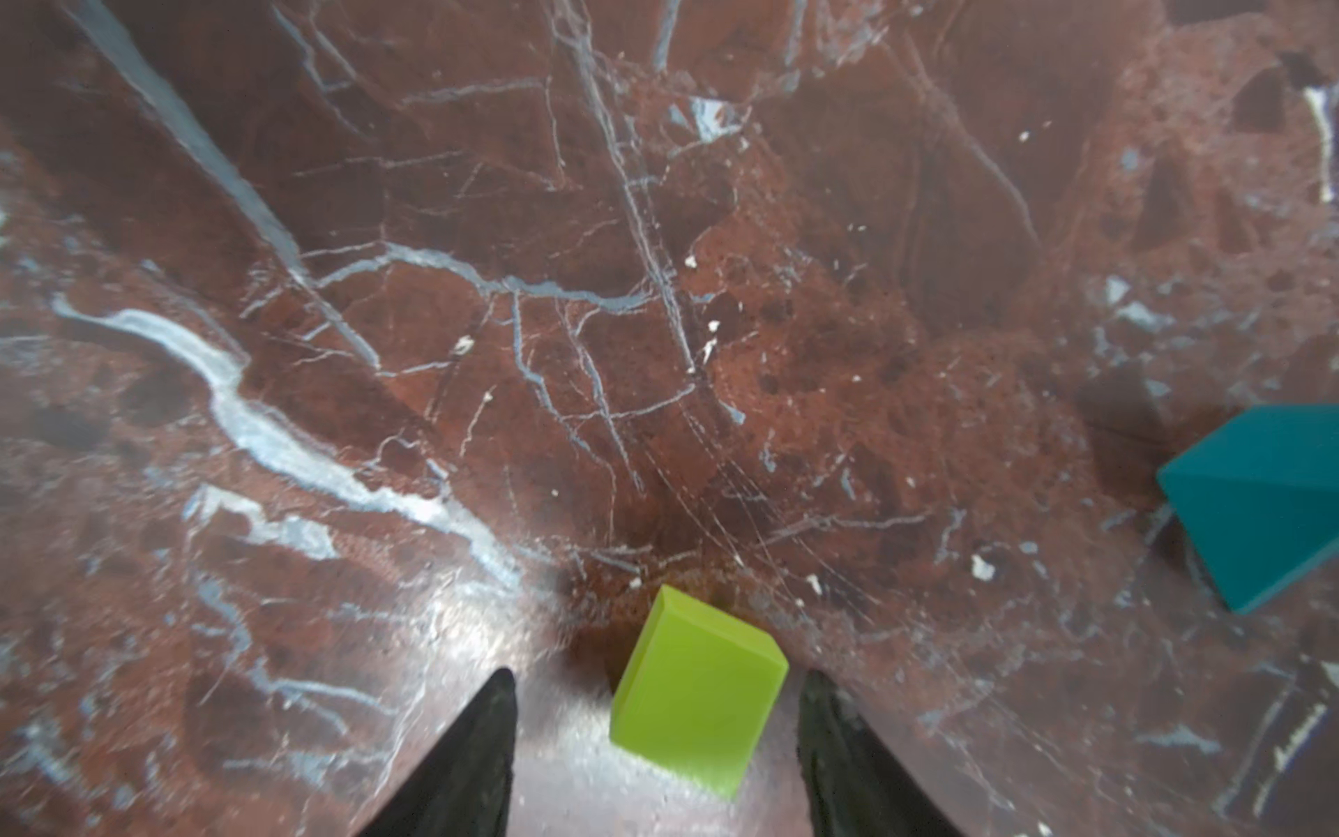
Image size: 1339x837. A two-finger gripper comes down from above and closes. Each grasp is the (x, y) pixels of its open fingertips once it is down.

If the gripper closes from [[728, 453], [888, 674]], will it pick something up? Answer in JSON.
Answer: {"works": false, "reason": "misses"}

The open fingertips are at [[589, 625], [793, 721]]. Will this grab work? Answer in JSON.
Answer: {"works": true}

